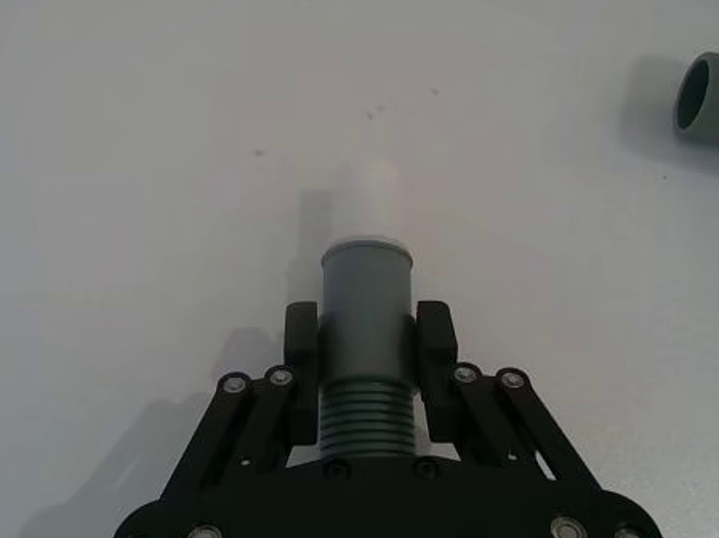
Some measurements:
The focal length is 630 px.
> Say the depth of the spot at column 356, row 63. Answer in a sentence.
From where the picture was taken, the spot at column 356, row 63 is about 23 cm away.
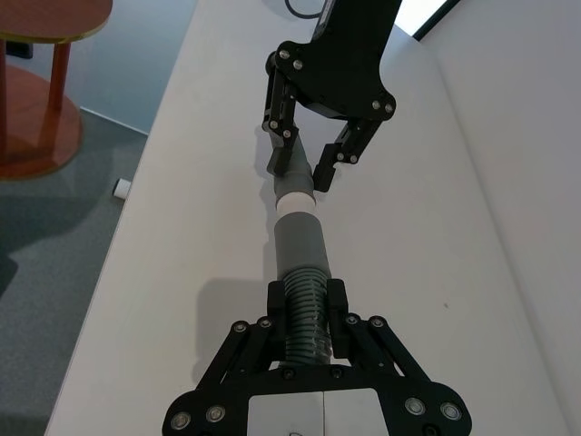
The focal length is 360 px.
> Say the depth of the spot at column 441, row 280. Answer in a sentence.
From where the picture was taken, the spot at column 441, row 280 is about 37 cm away.
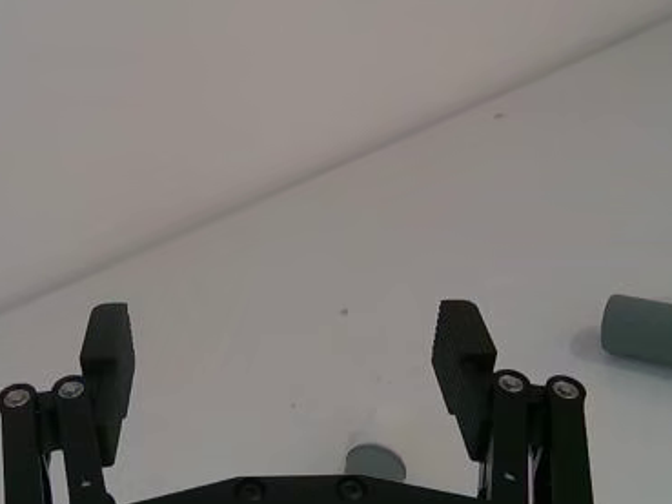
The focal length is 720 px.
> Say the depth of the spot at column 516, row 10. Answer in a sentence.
From where the picture was taken, the spot at column 516, row 10 is about 68 cm away.
